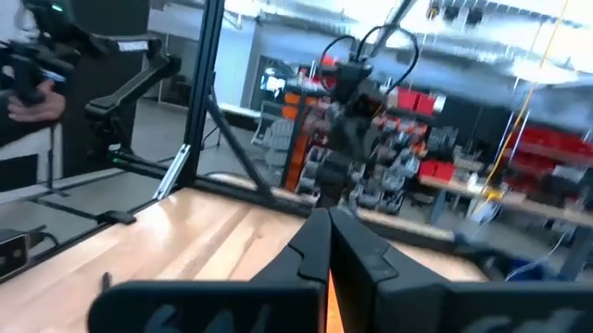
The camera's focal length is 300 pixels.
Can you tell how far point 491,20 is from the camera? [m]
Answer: 3.613m from the camera.
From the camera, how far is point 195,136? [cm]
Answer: Roughly 72.7cm from the viewpoint.
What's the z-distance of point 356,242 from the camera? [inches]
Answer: 3.0in, roughly.
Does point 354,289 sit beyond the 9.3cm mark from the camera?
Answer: No
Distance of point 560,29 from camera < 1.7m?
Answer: No
